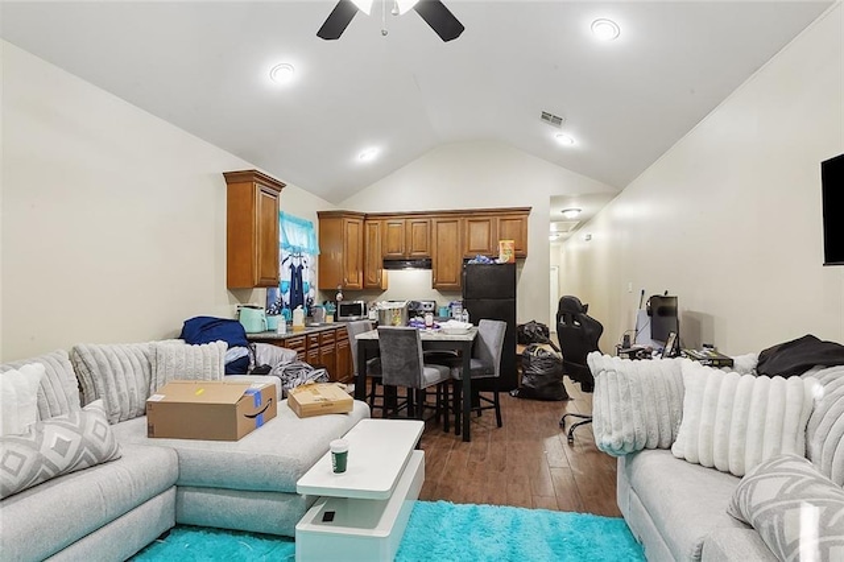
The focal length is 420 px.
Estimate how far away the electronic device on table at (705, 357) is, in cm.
228.5
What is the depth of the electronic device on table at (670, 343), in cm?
296.3
